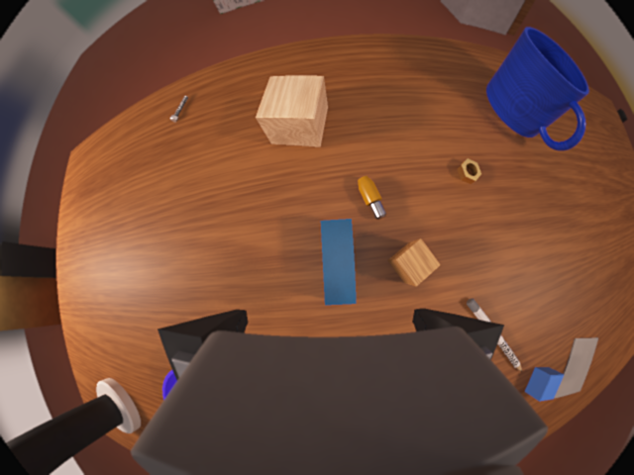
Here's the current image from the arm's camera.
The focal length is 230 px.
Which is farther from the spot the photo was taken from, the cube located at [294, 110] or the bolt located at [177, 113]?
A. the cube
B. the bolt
B.
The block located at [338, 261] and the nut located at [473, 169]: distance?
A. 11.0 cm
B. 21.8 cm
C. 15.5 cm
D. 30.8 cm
C.
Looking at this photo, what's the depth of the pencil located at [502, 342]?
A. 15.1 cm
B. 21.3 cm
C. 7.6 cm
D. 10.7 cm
A.
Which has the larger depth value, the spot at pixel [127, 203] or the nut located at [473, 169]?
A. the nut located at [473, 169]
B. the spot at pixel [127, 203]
B.
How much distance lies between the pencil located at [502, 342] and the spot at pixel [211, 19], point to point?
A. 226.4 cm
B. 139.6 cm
A.
